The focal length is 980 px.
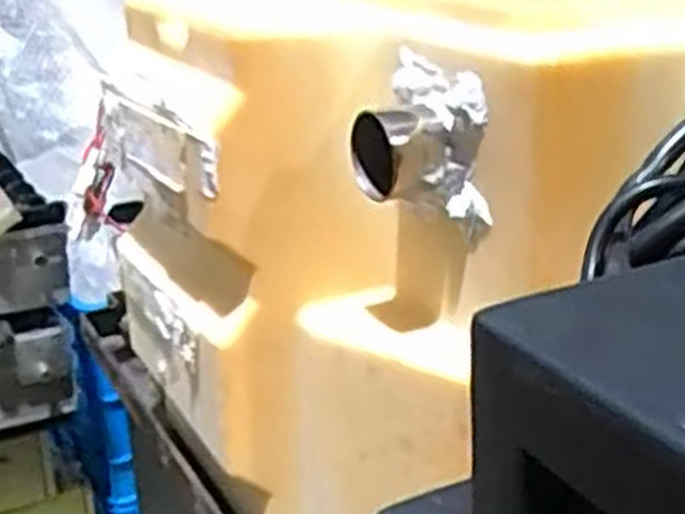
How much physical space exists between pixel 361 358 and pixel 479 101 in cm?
10.4

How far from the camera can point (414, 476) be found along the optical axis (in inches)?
14.33

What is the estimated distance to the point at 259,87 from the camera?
34.3cm

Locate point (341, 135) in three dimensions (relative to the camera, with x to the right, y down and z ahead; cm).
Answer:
(0.0, -4.2, 34.2)

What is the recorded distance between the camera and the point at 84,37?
1.56 metres

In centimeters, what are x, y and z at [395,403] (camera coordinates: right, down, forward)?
(1.9, 5.3, 35.4)

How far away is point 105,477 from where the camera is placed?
41.37 inches

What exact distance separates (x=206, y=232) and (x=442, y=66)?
10.3cm

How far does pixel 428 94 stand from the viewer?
33.6 centimetres

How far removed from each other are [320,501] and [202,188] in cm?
13.4

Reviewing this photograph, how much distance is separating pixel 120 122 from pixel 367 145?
14.5 centimetres

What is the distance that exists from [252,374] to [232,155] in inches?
3.22

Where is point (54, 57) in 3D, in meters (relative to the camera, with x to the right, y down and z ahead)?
(-0.443, -0.309, 1.558)

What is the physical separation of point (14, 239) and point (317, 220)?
0.53m

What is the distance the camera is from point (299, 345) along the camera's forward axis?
368 millimetres

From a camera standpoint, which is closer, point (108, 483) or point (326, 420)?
point (326, 420)

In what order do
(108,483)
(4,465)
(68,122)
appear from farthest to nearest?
(68,122), (108,483), (4,465)

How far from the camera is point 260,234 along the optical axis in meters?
0.37

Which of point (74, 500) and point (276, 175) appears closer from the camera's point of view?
point (276, 175)

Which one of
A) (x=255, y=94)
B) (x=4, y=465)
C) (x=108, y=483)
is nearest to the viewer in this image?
(x=255, y=94)

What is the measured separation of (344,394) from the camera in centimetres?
36.1

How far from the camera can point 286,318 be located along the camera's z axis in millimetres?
371
